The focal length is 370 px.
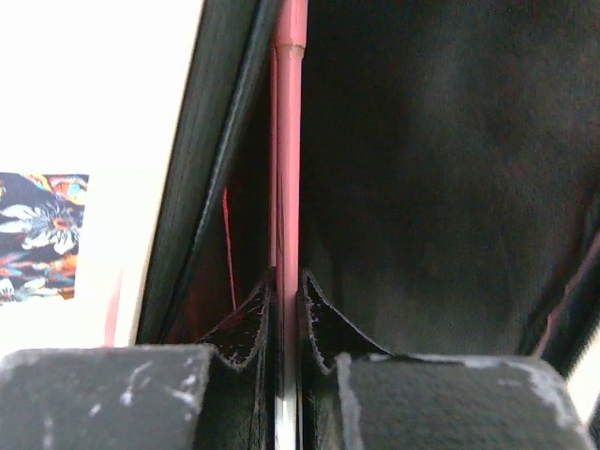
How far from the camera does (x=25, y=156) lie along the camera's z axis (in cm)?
25.3

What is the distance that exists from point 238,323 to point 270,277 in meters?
0.038

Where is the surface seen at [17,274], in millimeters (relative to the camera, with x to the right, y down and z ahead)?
(-272, 44, 349)

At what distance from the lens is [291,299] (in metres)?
0.109

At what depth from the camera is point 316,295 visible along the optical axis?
0.367 feet

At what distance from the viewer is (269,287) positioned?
121 millimetres

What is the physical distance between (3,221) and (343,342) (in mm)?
325

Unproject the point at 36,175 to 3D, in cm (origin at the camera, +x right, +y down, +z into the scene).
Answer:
(-19.5, -3.9, 26.9)

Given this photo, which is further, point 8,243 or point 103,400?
point 8,243

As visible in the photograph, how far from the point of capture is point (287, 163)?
4.37 inches

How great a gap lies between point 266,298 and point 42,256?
0.327 m

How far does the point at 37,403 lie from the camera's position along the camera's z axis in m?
0.031

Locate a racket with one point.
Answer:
(289, 141)

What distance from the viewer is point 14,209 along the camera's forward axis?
0.285 meters

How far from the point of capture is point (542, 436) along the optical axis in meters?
0.030

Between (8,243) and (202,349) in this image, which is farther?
(8,243)

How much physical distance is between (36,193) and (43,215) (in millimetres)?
27

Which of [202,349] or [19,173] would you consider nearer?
[202,349]
